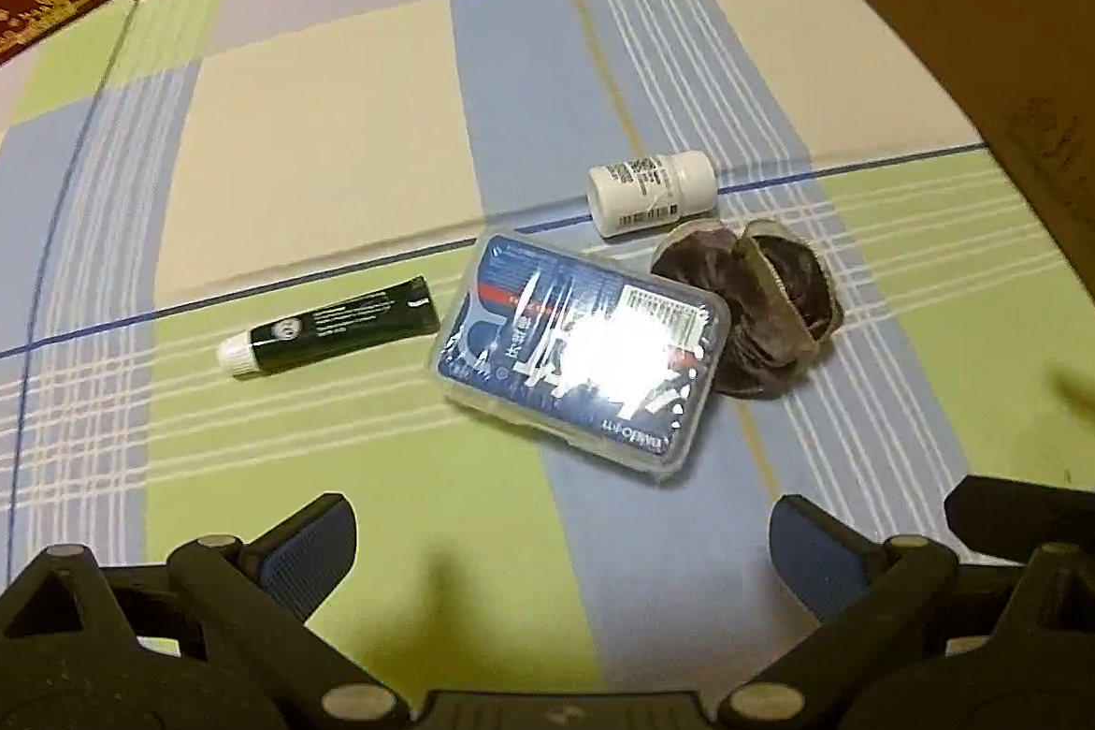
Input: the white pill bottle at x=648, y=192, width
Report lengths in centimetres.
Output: Close to 3 centimetres.
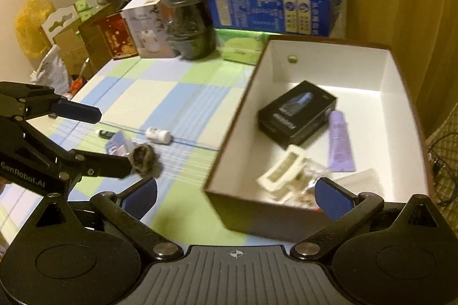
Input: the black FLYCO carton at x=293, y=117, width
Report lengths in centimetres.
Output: Close to 9 centimetres.
